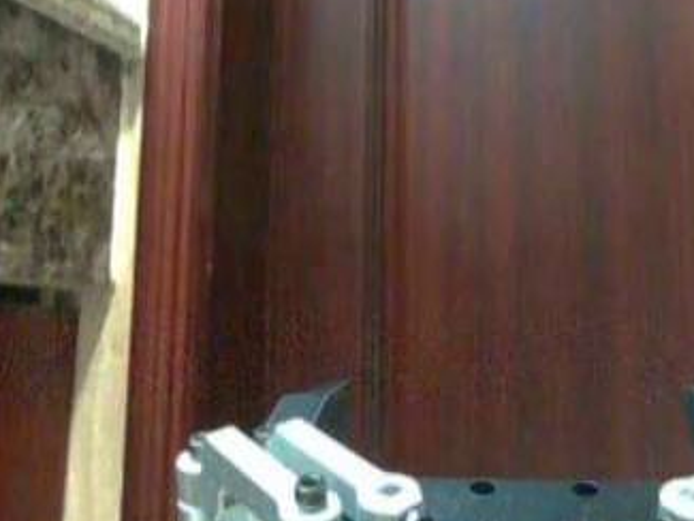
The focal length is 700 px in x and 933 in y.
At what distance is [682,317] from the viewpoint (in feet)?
1.994

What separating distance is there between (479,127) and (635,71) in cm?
16.4

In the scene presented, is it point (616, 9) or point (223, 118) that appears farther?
point (223, 118)

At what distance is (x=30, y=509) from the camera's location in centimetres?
74.8

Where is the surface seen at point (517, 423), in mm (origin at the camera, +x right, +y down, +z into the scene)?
(168, 120, 679)

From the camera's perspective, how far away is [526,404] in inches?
26.61

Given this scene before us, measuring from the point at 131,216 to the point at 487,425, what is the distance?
398 mm

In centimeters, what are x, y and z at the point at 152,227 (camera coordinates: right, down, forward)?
(-18.7, -2.7, 74.2)

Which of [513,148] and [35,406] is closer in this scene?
[513,148]

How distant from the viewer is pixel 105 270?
759 mm

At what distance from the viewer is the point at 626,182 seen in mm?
637

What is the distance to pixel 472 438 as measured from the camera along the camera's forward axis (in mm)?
699

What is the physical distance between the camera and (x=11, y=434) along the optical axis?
725 mm

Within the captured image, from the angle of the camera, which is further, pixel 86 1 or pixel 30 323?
pixel 30 323

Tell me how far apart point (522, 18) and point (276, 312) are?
0.359 metres

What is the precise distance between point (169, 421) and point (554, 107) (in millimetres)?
437

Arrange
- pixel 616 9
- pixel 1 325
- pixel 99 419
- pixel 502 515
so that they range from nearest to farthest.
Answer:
pixel 502 515 < pixel 616 9 < pixel 1 325 < pixel 99 419

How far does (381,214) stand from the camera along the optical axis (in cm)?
75.6

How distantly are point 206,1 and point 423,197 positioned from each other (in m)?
0.269

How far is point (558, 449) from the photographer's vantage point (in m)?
0.659

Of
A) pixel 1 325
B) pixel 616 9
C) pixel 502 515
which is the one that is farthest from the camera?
pixel 1 325

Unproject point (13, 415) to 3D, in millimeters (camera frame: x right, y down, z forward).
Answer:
(-299, 104, 727)

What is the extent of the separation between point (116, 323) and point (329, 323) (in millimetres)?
213
